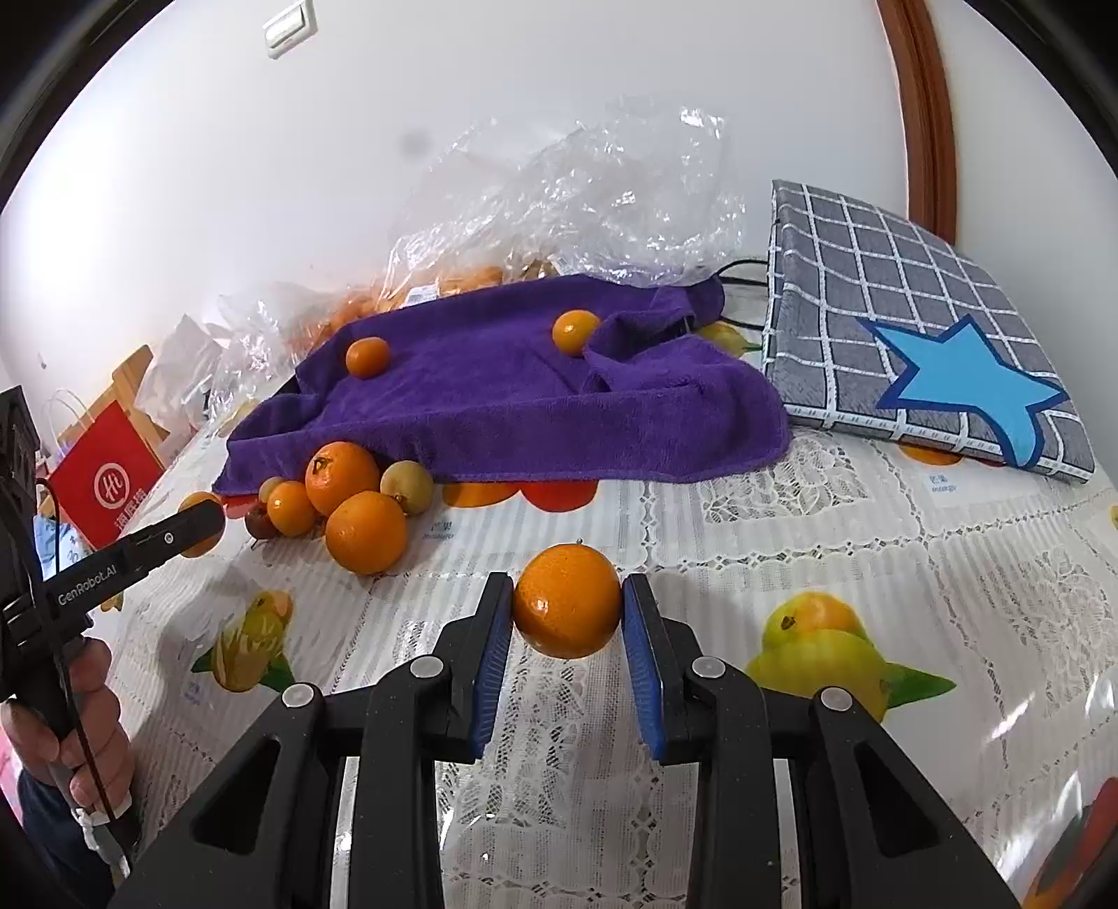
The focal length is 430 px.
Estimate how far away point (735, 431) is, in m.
0.183
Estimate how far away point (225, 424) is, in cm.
36.4
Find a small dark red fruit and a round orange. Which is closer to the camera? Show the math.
Small dark red fruit: at (260, 521), depth: about 20.9 cm
Round orange: at (567, 610), depth: about 10.5 cm
Comparison: 10.5 < 20.9
Answer: round orange
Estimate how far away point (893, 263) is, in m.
0.250
